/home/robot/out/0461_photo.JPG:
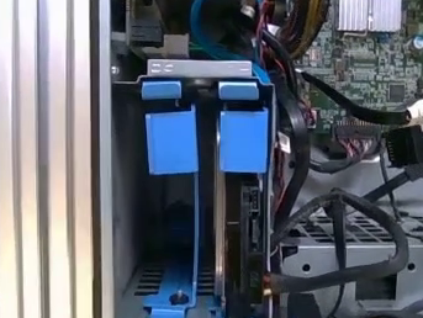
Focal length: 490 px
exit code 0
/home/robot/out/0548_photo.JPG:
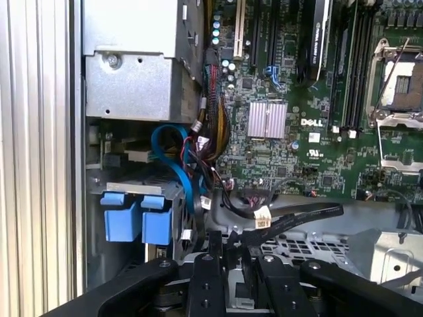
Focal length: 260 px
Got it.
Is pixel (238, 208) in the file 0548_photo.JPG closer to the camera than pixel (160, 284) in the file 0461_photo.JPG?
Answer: no
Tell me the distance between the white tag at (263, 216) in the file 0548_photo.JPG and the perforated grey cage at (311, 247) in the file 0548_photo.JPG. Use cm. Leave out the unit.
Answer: 14.6
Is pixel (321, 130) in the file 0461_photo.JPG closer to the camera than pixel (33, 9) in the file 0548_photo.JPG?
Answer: no
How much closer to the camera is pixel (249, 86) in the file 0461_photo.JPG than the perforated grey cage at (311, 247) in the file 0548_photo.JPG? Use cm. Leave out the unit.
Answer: 12.0
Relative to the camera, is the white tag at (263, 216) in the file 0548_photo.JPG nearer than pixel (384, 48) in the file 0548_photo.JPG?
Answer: yes
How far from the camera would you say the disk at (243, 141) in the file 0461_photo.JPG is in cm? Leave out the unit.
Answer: 20.8
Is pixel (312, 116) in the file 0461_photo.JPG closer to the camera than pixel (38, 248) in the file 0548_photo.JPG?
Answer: no
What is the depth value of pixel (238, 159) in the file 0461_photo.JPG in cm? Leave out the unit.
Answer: 20.9
